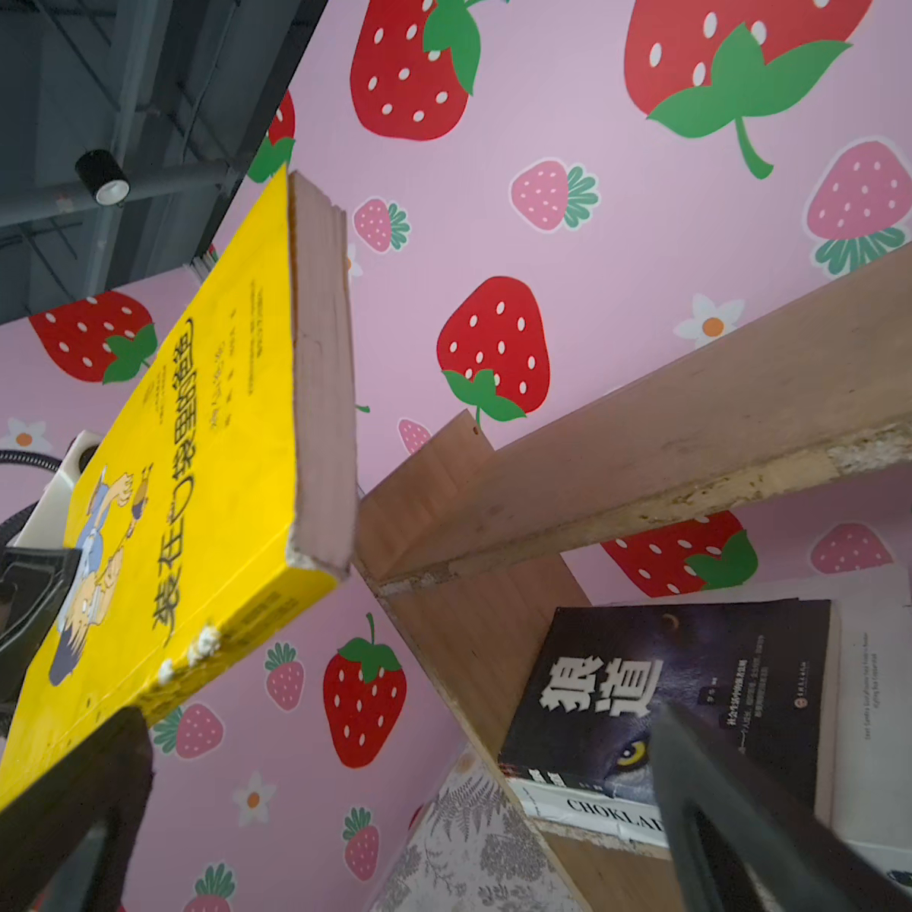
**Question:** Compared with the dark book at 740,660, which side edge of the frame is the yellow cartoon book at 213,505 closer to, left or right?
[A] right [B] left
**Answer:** B

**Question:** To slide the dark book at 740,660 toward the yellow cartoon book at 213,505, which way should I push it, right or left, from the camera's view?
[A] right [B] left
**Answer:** B

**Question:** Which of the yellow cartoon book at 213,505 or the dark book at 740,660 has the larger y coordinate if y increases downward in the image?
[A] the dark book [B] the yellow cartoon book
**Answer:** A

